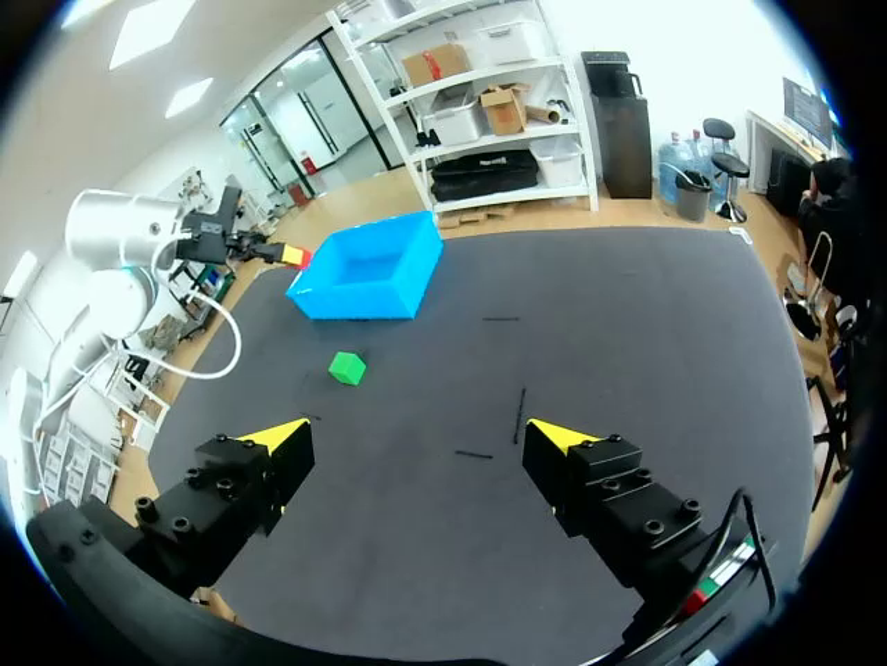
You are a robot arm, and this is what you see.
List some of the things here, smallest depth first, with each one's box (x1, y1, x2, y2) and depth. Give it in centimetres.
1. green cube: [328, 351, 366, 386]; 35.2 cm
2. blue plastic bin: [287, 211, 442, 319]; 51.8 cm
3. black cabinet: [592, 96, 653, 198]; 111.0 cm
4. cardboard box: [481, 83, 528, 136]; 118.3 cm
5. white metal shelf: [410, 121, 579, 162]; 127.1 cm
6. white plastic storage box: [423, 85, 486, 146]; 130.7 cm
7. white plastic storage box: [529, 136, 583, 187]; 139.8 cm
8. white metal shelf: [434, 179, 589, 212]; 160.2 cm
9. black bag: [431, 150, 538, 201]; 173.6 cm

